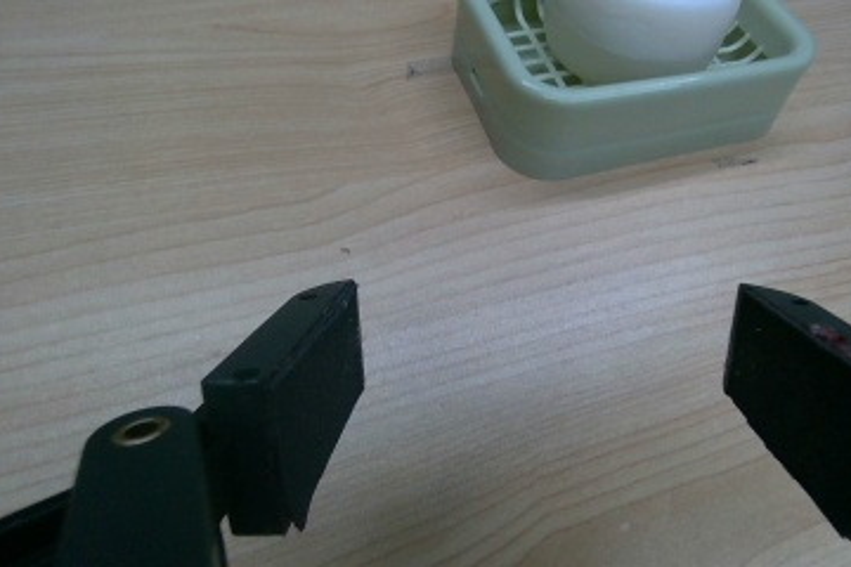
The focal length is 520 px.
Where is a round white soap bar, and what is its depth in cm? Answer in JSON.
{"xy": [620, 41], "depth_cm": 16.5}
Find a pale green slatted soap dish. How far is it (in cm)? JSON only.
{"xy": [568, 128], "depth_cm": 16.6}
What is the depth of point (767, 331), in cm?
8.6
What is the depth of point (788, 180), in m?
0.197
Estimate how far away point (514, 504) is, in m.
0.128
